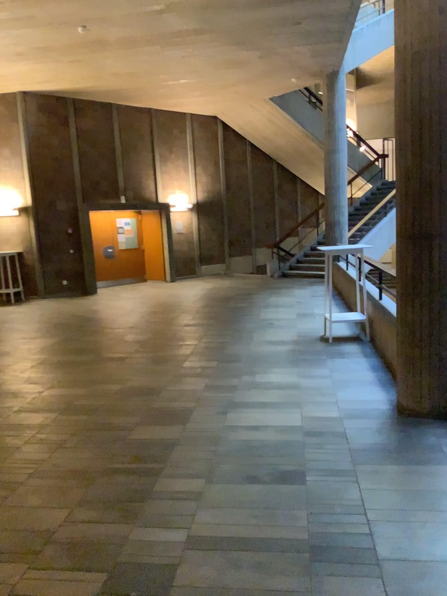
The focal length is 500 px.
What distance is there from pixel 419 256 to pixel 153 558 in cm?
269

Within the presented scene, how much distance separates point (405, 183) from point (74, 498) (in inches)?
121

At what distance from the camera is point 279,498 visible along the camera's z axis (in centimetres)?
277

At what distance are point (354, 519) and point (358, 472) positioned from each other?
0.48 meters

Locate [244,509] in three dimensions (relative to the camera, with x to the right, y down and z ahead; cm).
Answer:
(12, 117, 267)

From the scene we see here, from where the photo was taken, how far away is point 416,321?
12.1 ft

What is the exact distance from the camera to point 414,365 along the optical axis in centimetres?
373

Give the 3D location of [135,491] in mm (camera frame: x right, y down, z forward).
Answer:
(-513, 1171, 2918)

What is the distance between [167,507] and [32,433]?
63.0 inches

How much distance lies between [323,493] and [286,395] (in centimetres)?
161

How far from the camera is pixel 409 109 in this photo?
353cm

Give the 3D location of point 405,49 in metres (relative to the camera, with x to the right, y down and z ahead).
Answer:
(1.29, -1.72, 3.53)

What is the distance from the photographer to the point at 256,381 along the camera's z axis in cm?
480

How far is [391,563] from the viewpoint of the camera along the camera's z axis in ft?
7.29

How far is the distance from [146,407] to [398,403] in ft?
6.77

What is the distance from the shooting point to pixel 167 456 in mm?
3346

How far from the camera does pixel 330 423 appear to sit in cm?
373

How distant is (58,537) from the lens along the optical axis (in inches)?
99.3
